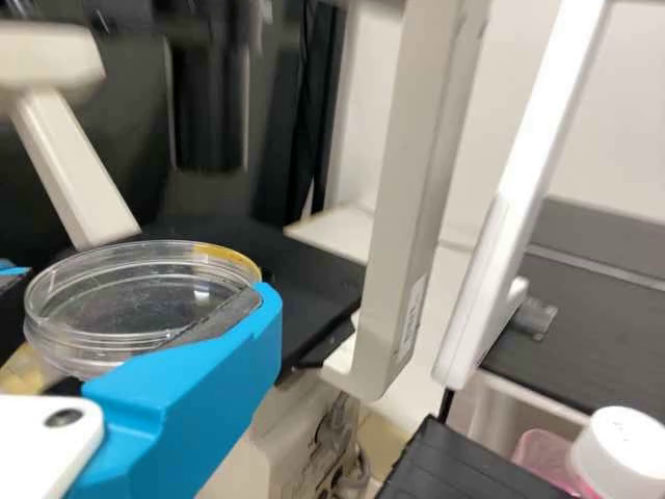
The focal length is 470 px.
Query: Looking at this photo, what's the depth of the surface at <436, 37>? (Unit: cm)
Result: 19.2 cm.
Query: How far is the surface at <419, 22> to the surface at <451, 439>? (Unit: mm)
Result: 212 mm.
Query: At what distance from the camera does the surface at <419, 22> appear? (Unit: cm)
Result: 19.4 cm.
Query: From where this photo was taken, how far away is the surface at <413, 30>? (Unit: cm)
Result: 19.6 cm.
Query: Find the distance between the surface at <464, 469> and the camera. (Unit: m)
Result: 0.243 m.
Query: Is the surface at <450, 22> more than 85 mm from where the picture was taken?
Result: Yes.
